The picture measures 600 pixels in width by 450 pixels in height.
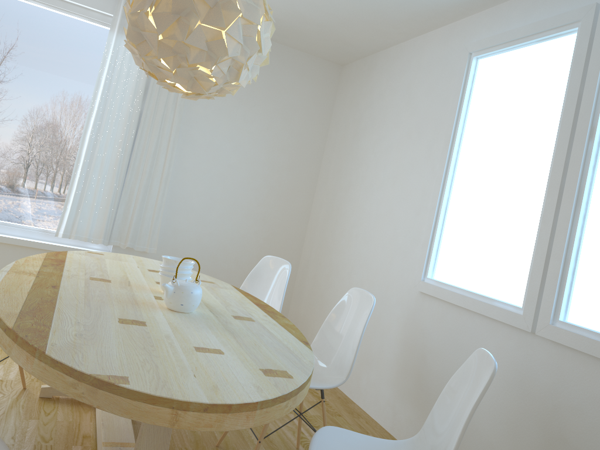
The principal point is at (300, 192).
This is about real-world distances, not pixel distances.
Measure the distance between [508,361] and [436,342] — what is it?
0.54 metres

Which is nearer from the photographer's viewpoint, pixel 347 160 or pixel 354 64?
pixel 347 160

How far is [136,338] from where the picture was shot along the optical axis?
1.57 m

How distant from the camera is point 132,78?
4.26 metres

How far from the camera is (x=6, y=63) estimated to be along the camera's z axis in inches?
160

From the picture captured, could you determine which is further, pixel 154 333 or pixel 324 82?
pixel 324 82

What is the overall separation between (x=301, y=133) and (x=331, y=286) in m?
1.50

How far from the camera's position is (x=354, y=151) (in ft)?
14.6

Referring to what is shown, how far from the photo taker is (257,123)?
4.76 m

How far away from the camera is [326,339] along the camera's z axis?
2.66 m

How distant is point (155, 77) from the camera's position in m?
2.22

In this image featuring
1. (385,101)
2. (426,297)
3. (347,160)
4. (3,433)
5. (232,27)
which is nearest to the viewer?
(232,27)

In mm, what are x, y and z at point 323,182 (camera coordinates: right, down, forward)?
(223, -92, 4881)

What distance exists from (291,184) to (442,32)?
197 cm

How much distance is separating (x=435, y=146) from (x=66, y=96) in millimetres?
2952

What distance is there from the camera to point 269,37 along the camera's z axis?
228 cm

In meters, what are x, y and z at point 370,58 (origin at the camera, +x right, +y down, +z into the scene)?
(0.62, -1.17, 4.55)

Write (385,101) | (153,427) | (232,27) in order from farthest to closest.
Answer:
(385,101) > (232,27) > (153,427)

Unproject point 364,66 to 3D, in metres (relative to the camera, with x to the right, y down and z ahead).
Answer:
(0.58, -1.12, 4.63)

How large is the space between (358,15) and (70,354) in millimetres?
3153

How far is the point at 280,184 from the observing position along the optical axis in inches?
192

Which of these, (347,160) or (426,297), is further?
(347,160)

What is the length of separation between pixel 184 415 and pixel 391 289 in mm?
2496
